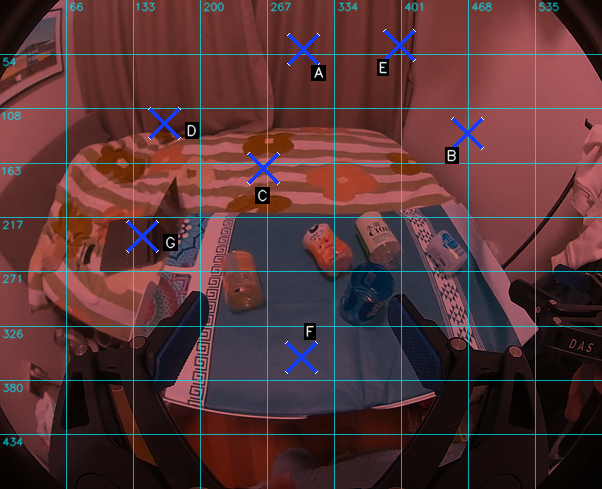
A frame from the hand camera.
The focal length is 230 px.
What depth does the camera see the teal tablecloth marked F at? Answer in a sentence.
The depth is 11.9 inches.

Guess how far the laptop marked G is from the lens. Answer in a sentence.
Its depth is about 28.2 inches.

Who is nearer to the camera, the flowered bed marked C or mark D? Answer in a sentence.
That's the flowered bed marked C.

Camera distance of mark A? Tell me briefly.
Somewhere near 42.1 inches.

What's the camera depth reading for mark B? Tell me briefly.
Roughly 32.5 inches.

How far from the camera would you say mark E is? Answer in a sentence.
I'd estimate 40.7 inches.

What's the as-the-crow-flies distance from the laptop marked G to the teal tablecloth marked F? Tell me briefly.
About 28.9 inches apart.

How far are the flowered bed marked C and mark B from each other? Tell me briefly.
Looks like 39.2 inches.

